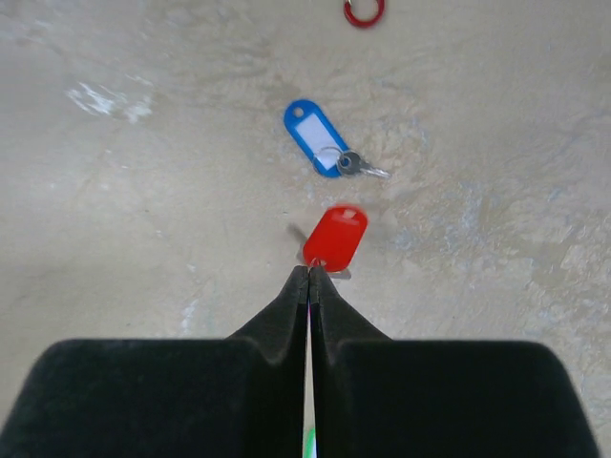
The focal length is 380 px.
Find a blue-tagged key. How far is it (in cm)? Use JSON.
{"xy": [308, 126], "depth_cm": 21.0}
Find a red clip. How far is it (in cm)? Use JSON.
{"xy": [364, 24], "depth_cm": 20.5}
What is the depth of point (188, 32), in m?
0.204
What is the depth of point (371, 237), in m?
0.224
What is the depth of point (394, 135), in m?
0.216
